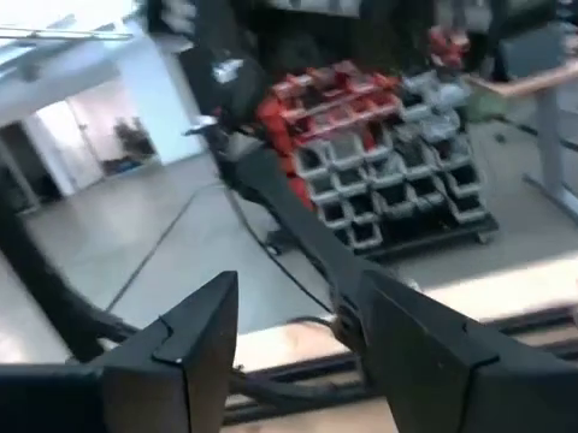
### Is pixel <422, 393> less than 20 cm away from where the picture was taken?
yes

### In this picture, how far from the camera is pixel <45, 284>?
approx. 0.445 m

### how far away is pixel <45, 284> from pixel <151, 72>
approx. 5.021 m

